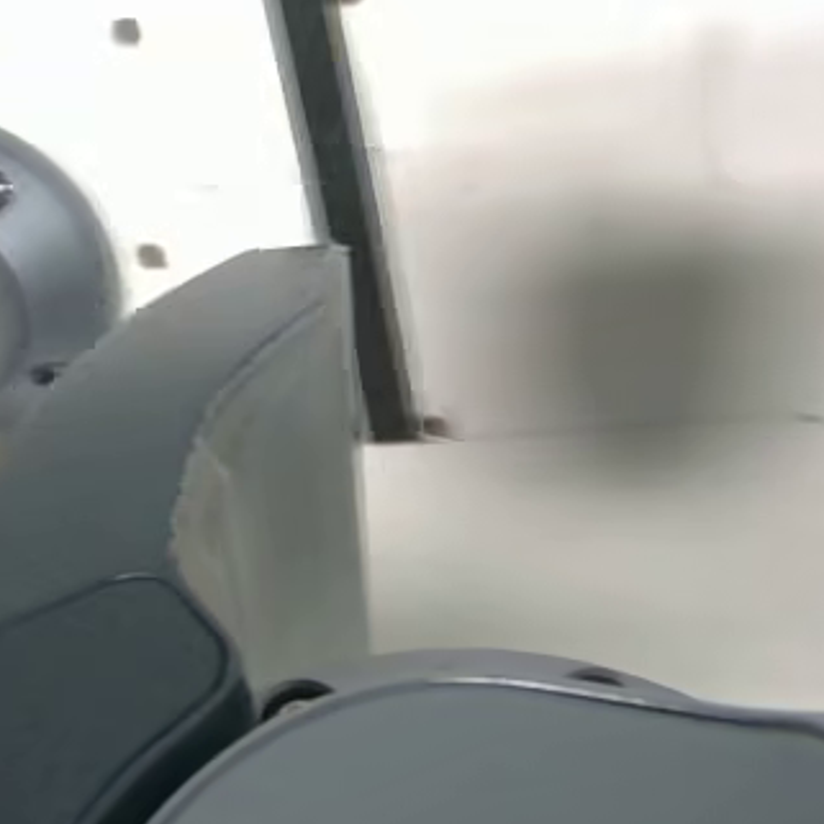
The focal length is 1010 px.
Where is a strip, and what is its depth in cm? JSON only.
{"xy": [342, 196], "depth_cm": 29.1}
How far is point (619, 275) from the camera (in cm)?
28.8
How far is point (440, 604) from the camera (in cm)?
35.3
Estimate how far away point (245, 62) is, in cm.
27.8
